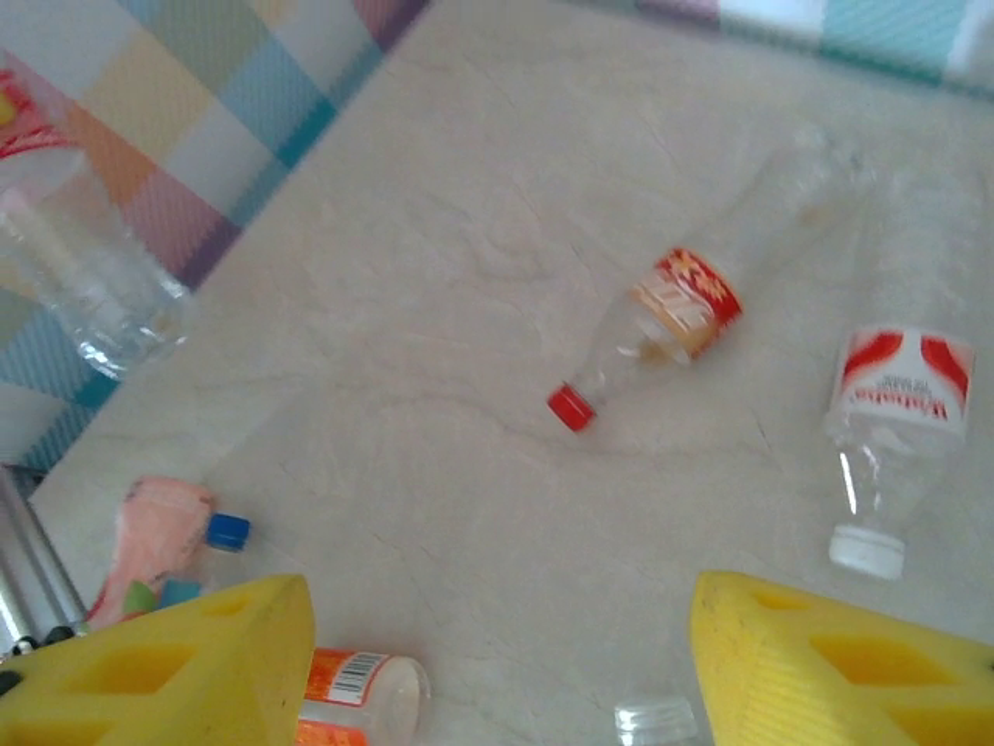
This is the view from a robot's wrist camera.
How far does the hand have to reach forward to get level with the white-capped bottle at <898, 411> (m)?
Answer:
0.193 m or so.
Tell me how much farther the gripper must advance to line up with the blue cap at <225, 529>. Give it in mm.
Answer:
Estimated 291 mm.
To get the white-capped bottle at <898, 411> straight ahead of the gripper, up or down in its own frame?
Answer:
The gripper should go down.
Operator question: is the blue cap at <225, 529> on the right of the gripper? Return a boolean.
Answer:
False
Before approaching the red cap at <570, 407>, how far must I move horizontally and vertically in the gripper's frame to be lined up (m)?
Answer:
To center the red cap at <570, 407> on the tool axis, the gripper moves 0.048 m to the right and 0.115 m down.
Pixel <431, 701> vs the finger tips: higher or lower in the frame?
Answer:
Pixel <431, 701> is lower in the frame.
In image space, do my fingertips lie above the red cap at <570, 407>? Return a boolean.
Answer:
False.
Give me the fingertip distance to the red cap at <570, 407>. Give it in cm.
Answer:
I'd put it at 29.4 cm.
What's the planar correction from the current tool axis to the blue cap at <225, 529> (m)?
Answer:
It's 0.202 m to the left and 0.234 m down.
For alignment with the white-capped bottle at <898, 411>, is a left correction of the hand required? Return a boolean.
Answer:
False
